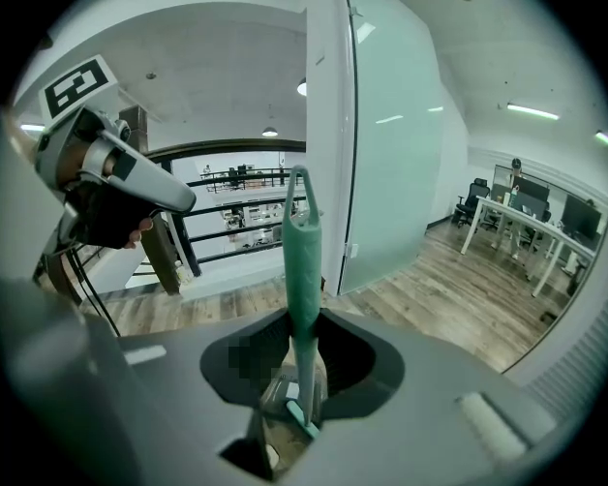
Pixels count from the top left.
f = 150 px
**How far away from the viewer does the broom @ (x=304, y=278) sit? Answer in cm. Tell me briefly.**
The camera is separated from the broom @ (x=304, y=278) by 8.7cm.

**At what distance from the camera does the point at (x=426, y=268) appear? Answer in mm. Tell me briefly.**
Relative to the camera, the point at (x=426, y=268) sits at a depth of 1208mm.

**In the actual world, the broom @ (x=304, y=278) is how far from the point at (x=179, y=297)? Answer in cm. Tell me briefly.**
The distance from the broom @ (x=304, y=278) to the point at (x=179, y=297) is 124.7cm.

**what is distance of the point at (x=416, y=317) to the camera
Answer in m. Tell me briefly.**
Seen from the camera, the point at (x=416, y=317) lies at a depth of 0.767m.

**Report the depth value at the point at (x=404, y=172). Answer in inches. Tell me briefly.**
The camera is separated from the point at (x=404, y=172) by 28.9in.

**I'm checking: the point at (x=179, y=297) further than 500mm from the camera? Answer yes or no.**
yes

